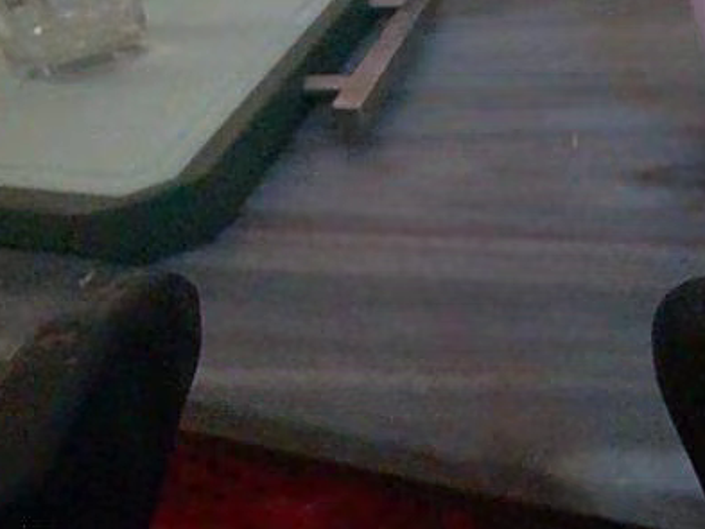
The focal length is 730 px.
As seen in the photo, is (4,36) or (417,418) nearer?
(417,418)

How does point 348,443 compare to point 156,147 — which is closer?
point 348,443

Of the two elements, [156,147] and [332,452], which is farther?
[156,147]

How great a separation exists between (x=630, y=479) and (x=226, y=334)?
0.106m

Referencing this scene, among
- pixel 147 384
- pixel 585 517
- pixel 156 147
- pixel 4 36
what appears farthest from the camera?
pixel 4 36

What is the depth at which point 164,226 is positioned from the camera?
0.215m

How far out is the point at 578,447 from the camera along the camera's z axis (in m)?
0.157

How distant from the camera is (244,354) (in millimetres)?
190

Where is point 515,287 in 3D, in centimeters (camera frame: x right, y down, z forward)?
(4.5, 0.7, 19.7)

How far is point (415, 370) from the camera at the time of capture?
17.9 cm

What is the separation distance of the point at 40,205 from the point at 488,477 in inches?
5.84

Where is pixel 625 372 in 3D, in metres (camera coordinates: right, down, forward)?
(0.065, 0.026, 0.171)

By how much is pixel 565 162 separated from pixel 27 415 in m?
0.205

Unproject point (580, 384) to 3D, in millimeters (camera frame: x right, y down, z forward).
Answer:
(54, 29, 170)

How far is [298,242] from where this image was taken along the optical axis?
0.221 meters

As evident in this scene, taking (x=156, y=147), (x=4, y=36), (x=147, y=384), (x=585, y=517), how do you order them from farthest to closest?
(x=4, y=36) > (x=156, y=147) > (x=585, y=517) > (x=147, y=384)

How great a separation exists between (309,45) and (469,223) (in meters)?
0.112

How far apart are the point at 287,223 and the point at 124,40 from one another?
123 mm

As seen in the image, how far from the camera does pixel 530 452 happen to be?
0.158m

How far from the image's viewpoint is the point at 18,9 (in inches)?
10.76

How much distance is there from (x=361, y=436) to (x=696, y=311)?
0.095 meters

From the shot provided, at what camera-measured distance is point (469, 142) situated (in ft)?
0.835

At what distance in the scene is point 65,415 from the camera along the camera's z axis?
0.065 meters
